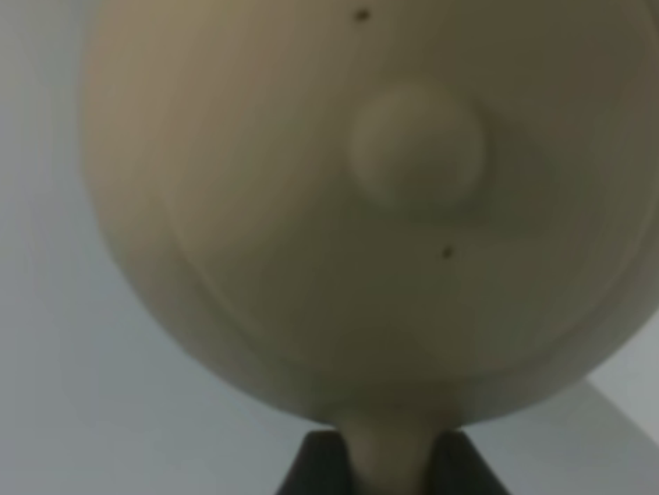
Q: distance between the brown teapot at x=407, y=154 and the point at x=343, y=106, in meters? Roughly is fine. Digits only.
0.01
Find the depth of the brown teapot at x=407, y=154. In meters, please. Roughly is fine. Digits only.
0.10
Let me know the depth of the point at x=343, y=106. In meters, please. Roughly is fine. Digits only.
0.09
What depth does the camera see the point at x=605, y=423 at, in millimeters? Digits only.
289
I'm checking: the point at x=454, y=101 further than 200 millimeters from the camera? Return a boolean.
false
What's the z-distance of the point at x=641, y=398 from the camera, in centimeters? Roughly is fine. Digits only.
28
